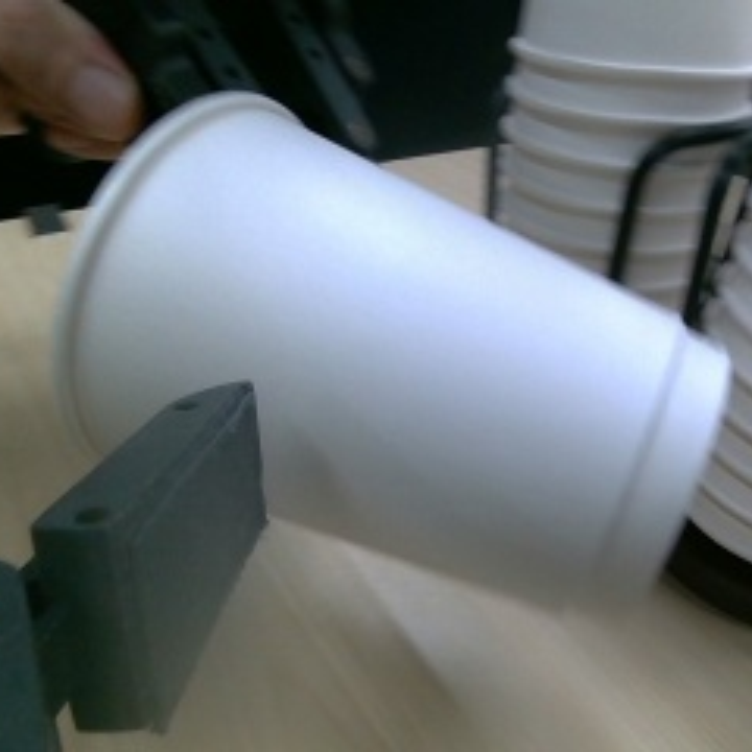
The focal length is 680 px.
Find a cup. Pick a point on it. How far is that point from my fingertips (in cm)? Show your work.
Where the fingertips would meet: pixel (519, 415), depth: about 11.2 cm
Cup: pixel (399, 377), depth: about 12.1 cm
Ahead = object depth - fingertip depth = 12.1 - 11.2 = 0.9 cm
Right of the fingertips: about -2.1 cm
Down from the fingertips: about -0.6 cm
Straight-line distance = sqrt(ahead^2 + right^2 + down^2) = sqrt(0.9^2 + (-2.1)^2 + (-0.6)^2) = 2.4 cm
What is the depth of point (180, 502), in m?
0.07
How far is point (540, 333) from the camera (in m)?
0.12
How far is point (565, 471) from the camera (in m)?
0.12
